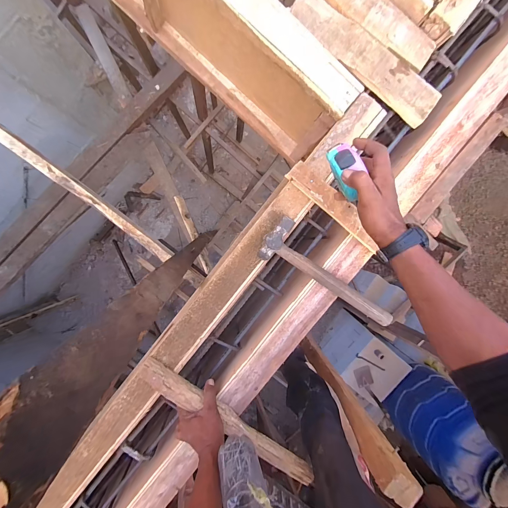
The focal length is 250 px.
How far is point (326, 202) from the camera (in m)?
0.488
